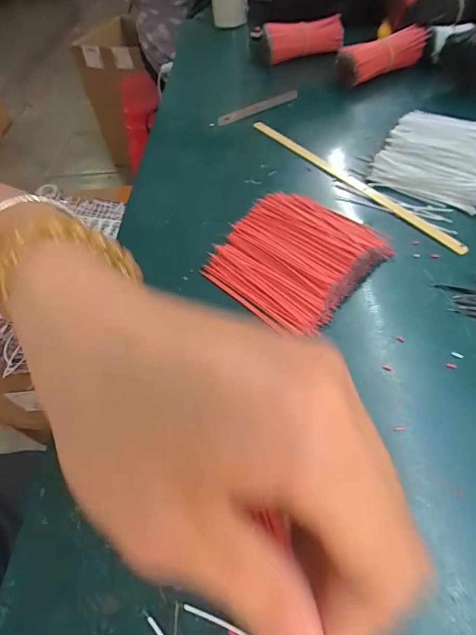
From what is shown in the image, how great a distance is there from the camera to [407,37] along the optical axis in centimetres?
39.5

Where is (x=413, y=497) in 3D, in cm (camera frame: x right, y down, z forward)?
(7.5, 7.6, 16.5)

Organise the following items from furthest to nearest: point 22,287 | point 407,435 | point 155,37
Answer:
point 155,37 → point 407,435 → point 22,287

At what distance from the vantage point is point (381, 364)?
20.5cm

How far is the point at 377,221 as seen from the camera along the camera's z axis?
0.278 m

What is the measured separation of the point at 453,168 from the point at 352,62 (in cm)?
17.8

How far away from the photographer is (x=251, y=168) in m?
0.328

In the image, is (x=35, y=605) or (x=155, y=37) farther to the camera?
(x=155, y=37)

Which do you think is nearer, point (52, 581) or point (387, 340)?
point (52, 581)

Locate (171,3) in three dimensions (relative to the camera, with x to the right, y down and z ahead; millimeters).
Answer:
(-157, -744, 921)

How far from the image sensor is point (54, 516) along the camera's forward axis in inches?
6.74

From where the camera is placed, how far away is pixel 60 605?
0.497 feet

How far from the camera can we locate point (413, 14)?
42.3cm

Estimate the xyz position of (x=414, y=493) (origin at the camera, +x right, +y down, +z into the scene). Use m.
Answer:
(0.076, 0.075, 0.166)

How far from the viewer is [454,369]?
0.199 meters

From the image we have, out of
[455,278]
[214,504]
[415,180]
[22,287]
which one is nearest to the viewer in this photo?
[214,504]

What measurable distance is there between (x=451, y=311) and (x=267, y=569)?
18.6cm

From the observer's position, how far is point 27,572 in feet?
0.520

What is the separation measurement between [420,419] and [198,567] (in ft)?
0.452

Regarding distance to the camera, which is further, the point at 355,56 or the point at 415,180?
the point at 355,56

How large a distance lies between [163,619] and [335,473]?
0.381ft

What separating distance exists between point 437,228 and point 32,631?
304 mm

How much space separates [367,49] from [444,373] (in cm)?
36.6
